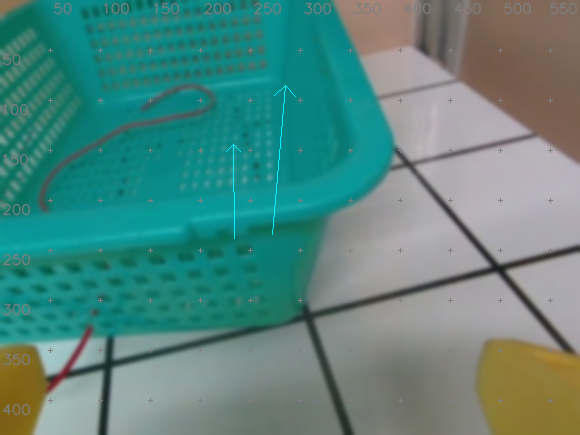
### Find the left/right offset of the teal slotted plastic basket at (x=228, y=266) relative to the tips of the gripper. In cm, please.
Left 1.0 cm

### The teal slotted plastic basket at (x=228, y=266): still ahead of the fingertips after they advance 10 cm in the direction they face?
No

